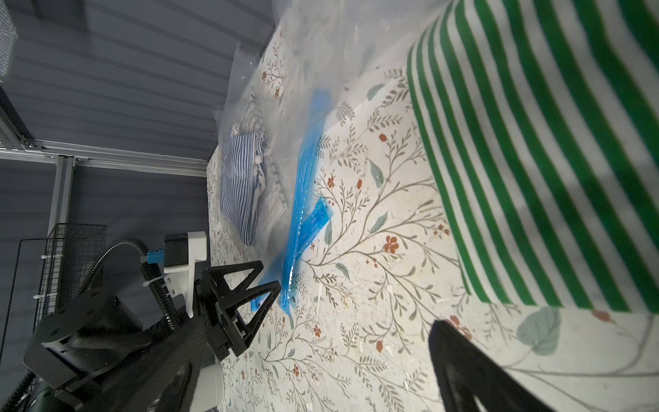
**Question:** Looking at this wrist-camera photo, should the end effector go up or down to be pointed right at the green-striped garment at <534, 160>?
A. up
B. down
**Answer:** A

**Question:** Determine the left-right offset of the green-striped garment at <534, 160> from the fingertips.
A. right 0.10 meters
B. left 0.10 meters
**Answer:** A

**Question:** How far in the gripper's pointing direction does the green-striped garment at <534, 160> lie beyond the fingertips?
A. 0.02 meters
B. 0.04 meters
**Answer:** B

